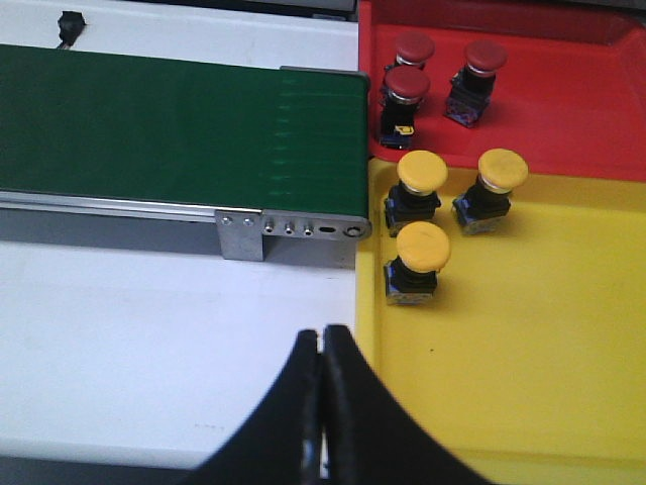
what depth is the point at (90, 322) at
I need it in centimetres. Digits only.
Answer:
37.4
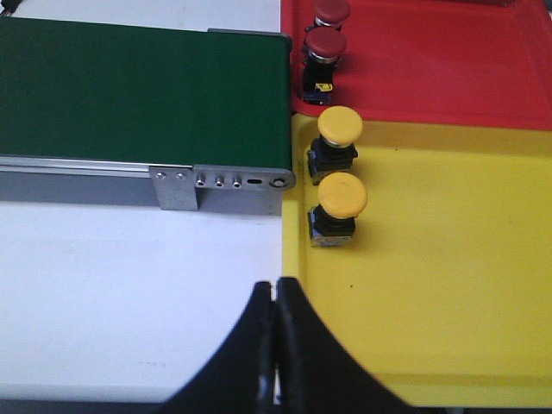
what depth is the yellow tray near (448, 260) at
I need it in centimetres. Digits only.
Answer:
37.6
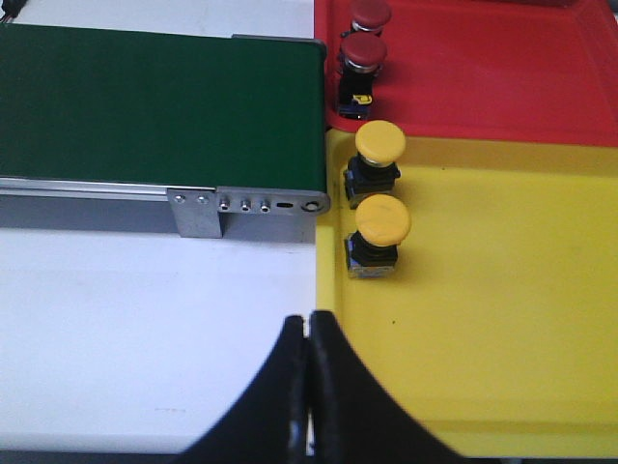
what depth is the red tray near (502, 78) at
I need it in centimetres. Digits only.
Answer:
49.7
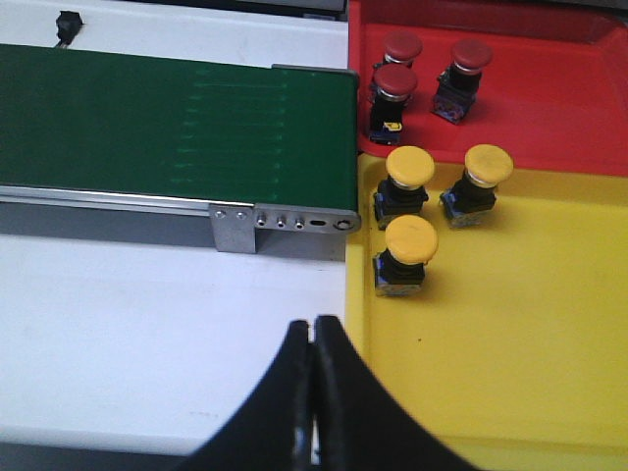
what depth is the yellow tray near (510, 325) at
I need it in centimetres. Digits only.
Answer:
38.6
